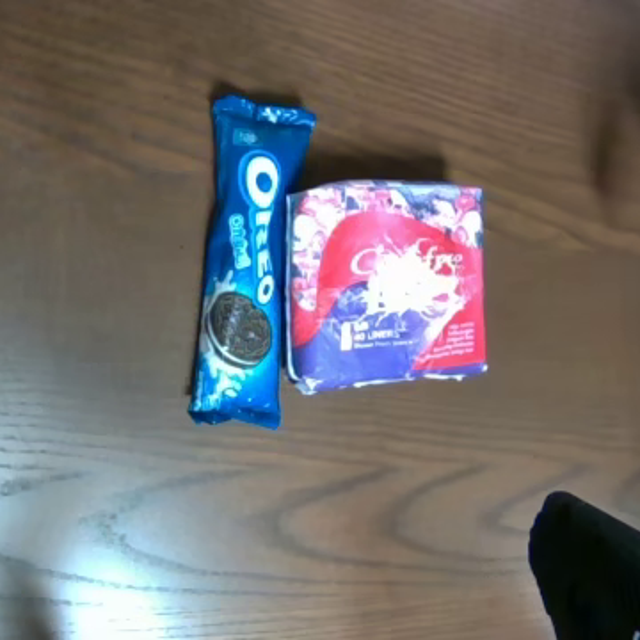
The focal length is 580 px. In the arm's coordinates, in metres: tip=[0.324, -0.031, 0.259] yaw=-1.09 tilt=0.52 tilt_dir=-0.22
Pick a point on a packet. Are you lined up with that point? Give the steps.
Packet: at (262, 132)
Going straight down, the gripper lands at: (97, 347)
Offset right in the image ≈ 0.092 m
Offset up in the image ≈ 0.127 m
Image right, in the arm's axes = (cos(yaw), sin(yaw)) = (cos(-1.09), sin(-1.09)) = (0.462, -0.887)
Image up, in the arm's axes = (-sin(yaw), cos(yaw)) = (0.887, 0.462)
Move = offset right * image right + offset up * image up = 0.092 * (0.462, -0.887) + 0.127 * (0.887, 0.462) = (0.155, -0.023) m
Target = tip + move = (0.324, -0.031) + (0.155, -0.023) = (0.479, -0.054) m
Distance to move = sqrt(0.155^2 + (-0.023)^2) = 0.157 m
Lined up (within 0.02 m)? 0.157 >= 0.02, so no
